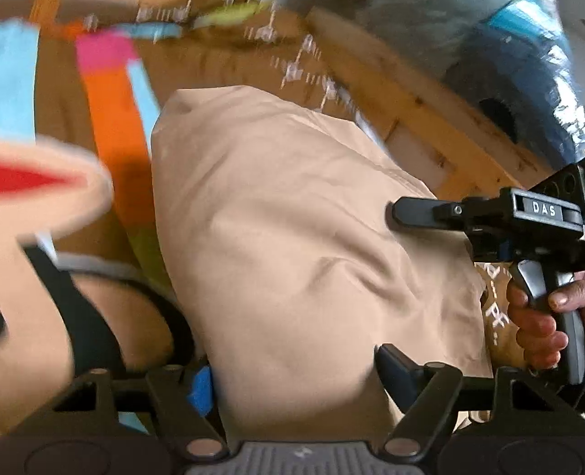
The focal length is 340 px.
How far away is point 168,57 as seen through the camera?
431mm

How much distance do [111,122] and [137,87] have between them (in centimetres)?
7.9

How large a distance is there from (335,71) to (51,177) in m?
0.59

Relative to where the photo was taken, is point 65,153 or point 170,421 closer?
point 170,421

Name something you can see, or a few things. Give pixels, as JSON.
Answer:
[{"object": "large beige garment", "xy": [283, 226]}]

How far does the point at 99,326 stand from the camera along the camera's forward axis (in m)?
0.18

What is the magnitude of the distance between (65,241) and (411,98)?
0.58 meters

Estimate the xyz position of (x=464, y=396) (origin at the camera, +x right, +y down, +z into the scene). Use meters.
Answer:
(0.048, 0.044, 0.078)

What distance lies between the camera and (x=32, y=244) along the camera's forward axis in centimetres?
19.3

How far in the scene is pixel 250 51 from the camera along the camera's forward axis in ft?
1.62

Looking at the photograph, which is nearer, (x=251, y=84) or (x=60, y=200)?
(x=60, y=200)

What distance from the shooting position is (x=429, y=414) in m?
0.07

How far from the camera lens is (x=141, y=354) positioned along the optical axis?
0.604 ft

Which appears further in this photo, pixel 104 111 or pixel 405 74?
pixel 405 74

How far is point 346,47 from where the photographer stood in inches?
25.50

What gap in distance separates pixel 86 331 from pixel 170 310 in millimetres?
63

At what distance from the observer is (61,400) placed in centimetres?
6.7

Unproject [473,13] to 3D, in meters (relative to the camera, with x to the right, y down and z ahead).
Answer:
(0.290, -0.380, 0.406)
